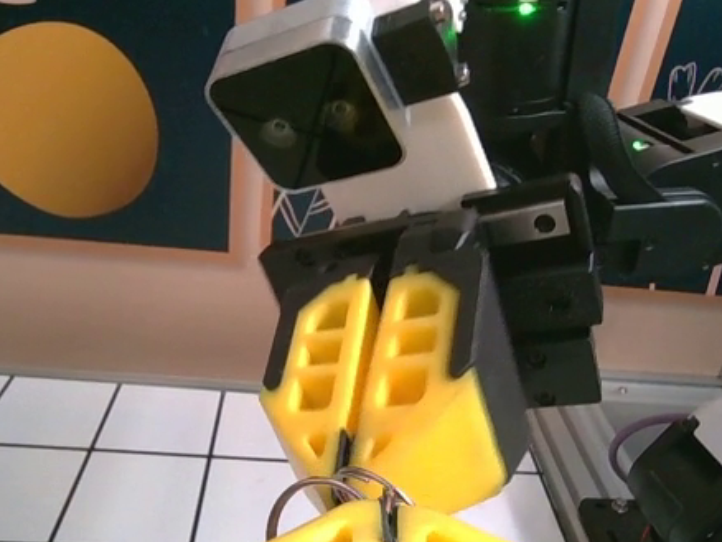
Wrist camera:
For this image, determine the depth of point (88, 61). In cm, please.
About 58.8 cm
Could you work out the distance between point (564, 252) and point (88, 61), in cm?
About 53.0 cm
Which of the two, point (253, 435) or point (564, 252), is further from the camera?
Point (253, 435)
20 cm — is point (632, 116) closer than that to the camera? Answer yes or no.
No
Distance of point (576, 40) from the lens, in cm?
About 23.6 cm
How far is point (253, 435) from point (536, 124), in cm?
About 43.9 cm
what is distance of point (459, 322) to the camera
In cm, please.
About 15.2 cm
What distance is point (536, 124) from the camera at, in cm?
About 24.1 cm
